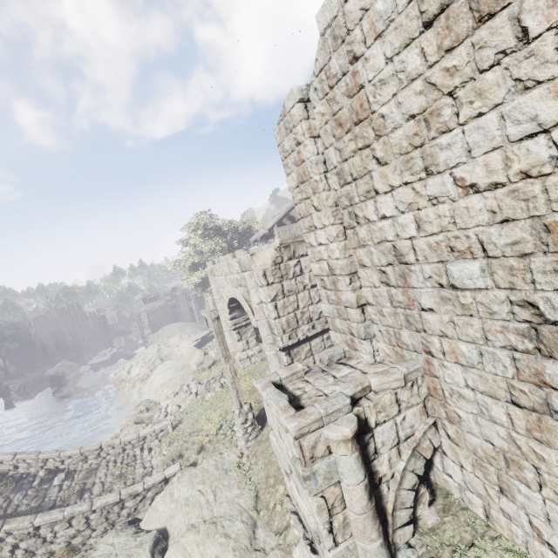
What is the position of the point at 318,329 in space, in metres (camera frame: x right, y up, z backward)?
(1.52, -1.92, -10.70)

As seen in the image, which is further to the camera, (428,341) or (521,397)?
(428,341)

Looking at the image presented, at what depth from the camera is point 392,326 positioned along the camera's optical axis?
17.9 ft

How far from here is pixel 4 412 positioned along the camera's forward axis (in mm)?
33406

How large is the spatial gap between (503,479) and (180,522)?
822cm

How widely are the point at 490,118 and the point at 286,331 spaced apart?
8317 millimetres

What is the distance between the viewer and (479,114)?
3.19m

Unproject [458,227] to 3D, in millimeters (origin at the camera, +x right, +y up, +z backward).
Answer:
(2418, 700, -3766)

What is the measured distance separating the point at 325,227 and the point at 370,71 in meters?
2.71

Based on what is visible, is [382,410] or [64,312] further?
[64,312]

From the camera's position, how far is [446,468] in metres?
5.28

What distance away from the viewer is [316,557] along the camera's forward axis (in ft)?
16.8

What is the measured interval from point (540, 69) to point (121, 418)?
2673 cm

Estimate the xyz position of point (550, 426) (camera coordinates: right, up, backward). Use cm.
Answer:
(339, -184, -348)

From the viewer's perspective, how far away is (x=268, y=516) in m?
7.22

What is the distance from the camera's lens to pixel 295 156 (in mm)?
6152

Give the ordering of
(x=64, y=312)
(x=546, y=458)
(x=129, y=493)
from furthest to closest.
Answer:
1. (x=64, y=312)
2. (x=129, y=493)
3. (x=546, y=458)

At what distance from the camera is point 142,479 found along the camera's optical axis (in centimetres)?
1068

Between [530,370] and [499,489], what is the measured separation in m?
2.32

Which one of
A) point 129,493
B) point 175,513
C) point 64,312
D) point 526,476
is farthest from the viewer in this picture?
point 64,312

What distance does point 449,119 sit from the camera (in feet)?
11.4

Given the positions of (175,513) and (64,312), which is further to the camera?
(64,312)

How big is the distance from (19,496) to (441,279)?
14775mm
